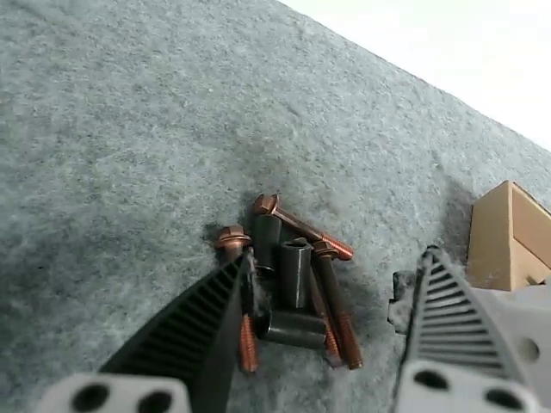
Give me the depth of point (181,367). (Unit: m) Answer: Approximately 0.08 m.
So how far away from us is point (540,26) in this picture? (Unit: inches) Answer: Close to 18 in.
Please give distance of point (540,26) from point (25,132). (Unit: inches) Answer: Roughly 21 in.
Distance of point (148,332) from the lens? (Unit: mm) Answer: That's 93 mm.
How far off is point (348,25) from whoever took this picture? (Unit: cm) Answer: About 45 cm from the camera.
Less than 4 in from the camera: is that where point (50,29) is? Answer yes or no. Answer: No
